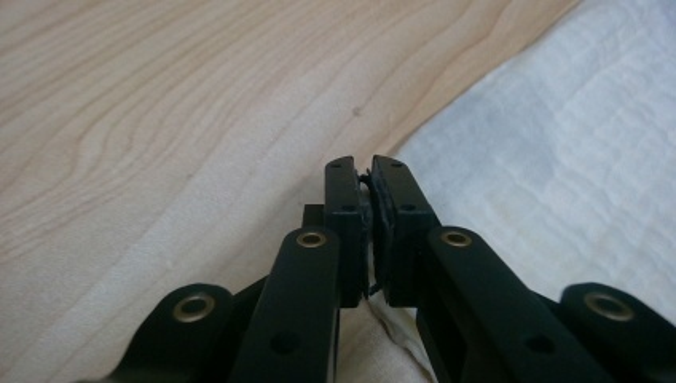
From the lens, the cloth at (x=558, y=160) is about 5 inches away.
From the lens, the surface at (x=32, y=307) is about 4 inches away.
From the lens, the surface at (x=620, y=206) is about 5 inches away.
From the lens, the surface at (x=117, y=141) is about 4 inches away.
From the lens, the surface at (x=447, y=181) is about 5 inches away.
From the lens, the surface at (x=426, y=96) is about 5 inches away.
